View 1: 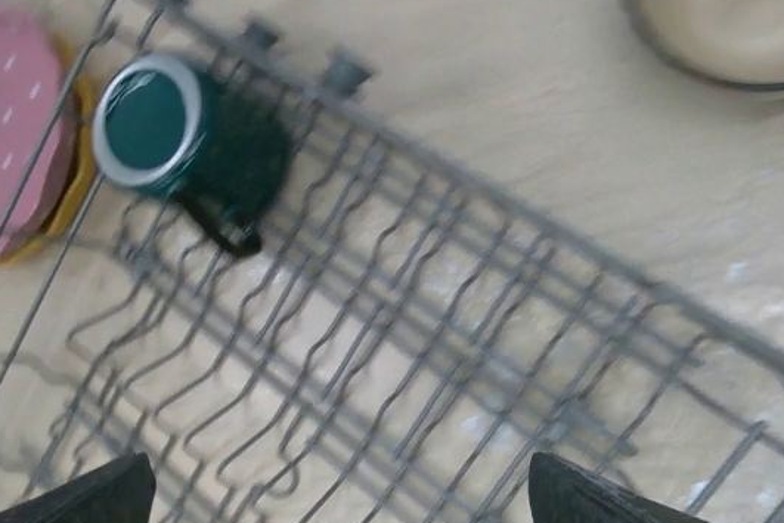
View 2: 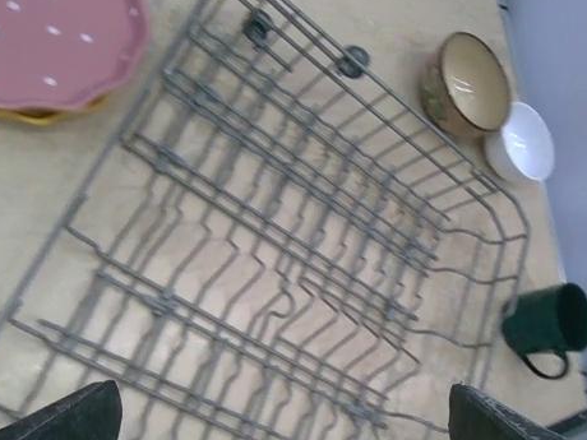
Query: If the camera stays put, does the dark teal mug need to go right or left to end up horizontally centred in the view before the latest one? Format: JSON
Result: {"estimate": "right"}
